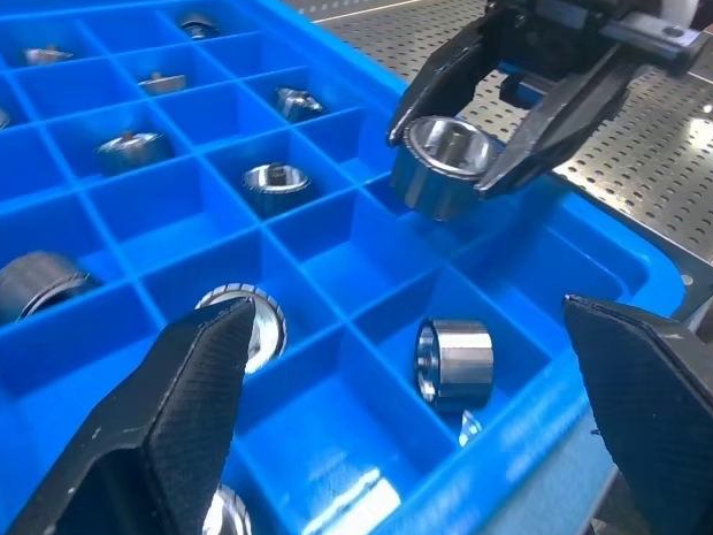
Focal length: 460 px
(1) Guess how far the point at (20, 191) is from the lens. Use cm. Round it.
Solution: 22 centimetres.
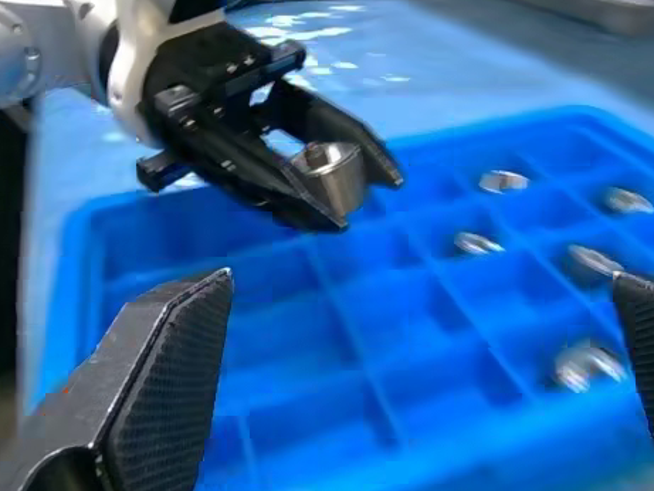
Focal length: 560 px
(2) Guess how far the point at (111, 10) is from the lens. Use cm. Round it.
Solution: 25 centimetres.
